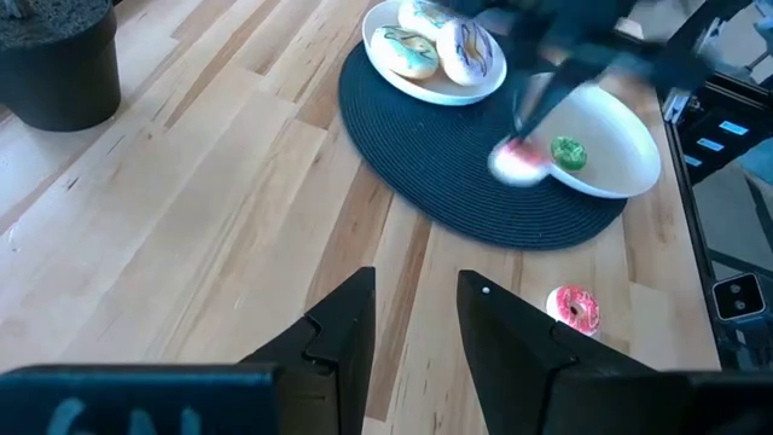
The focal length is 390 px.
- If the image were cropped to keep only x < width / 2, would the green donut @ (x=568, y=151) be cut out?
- Yes.
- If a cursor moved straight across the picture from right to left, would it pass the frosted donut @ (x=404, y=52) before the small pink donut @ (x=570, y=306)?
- No.
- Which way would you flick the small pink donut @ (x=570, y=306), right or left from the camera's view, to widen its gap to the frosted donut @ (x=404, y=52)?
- Right.
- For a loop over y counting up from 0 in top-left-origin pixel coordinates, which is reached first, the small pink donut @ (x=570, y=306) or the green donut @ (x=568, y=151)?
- The green donut.
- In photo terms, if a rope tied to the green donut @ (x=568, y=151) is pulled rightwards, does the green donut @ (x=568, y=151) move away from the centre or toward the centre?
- Away from the centre.
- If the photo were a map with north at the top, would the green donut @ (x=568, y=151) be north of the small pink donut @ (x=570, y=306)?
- Yes.
